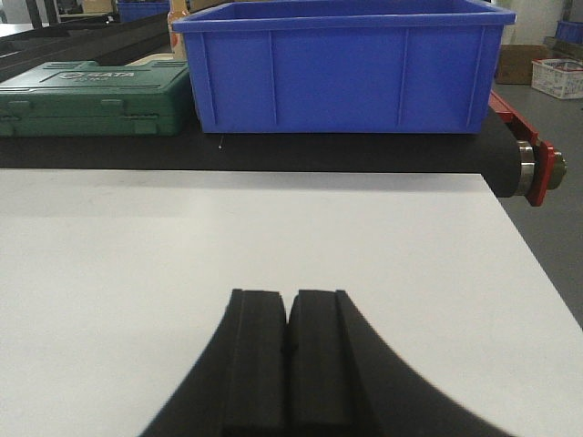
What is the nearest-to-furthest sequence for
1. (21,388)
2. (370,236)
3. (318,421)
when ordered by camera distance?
(318,421) → (21,388) → (370,236)

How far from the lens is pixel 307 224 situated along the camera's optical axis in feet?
1.804

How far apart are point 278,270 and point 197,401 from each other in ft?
1.297

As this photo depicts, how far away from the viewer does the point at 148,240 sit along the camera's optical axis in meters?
0.530

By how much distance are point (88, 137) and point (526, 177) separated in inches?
26.94

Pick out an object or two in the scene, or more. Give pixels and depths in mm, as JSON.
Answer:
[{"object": "white table", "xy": [273, 238], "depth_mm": 524}]

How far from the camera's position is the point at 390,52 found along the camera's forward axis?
25.06 inches

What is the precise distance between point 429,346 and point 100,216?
1.423 ft

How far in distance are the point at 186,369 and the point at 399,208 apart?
0.335 m

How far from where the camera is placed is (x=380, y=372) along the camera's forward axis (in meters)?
0.080

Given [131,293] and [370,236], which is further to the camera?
[370,236]

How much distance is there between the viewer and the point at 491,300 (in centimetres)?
41.3

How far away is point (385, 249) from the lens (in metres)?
0.494

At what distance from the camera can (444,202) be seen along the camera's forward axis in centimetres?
58.4

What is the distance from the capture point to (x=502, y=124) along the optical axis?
725 mm

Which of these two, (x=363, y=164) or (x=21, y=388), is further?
(x=363, y=164)

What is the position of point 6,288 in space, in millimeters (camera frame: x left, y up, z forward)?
(288, -86, 460)

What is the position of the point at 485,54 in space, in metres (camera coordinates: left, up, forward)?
(-0.264, 0.203, 0.621)
